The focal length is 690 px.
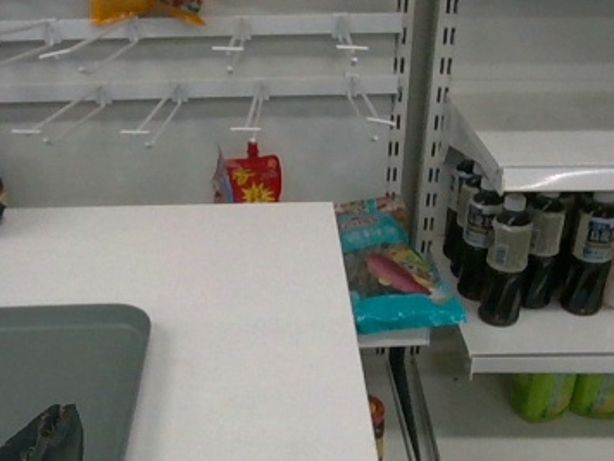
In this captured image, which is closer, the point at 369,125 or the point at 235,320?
the point at 235,320

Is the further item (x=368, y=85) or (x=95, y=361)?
(x=368, y=85)

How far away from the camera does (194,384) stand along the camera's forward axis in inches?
19.24

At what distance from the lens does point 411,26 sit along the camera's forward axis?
1123 mm

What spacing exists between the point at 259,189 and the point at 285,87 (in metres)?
0.17

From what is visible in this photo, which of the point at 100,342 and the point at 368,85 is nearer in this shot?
the point at 100,342

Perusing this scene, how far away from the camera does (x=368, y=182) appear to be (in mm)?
1236

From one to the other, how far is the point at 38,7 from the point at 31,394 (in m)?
0.78

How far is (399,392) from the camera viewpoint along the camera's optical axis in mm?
1323

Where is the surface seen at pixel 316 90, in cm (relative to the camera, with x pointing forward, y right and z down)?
(114.5, 1.5, -22.8)

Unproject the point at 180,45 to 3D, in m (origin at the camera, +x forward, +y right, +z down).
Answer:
(1.106, -0.201, -0.291)

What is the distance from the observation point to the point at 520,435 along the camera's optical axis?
1.20m

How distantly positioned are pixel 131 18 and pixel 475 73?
0.55 metres

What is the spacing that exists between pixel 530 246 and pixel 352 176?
337mm

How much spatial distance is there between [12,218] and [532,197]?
28.33 inches

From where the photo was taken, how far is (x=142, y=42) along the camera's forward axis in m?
1.10

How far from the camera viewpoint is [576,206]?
1.05 m

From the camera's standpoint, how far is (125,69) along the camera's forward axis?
1117mm

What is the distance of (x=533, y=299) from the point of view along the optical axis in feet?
3.57

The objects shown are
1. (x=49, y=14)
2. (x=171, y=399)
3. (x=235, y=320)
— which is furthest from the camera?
(x=49, y=14)

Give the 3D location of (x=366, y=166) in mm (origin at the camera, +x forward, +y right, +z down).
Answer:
(1223, 103, -111)

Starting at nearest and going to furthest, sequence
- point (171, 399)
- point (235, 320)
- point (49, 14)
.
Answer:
point (171, 399), point (235, 320), point (49, 14)

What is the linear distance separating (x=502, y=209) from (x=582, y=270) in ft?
0.56
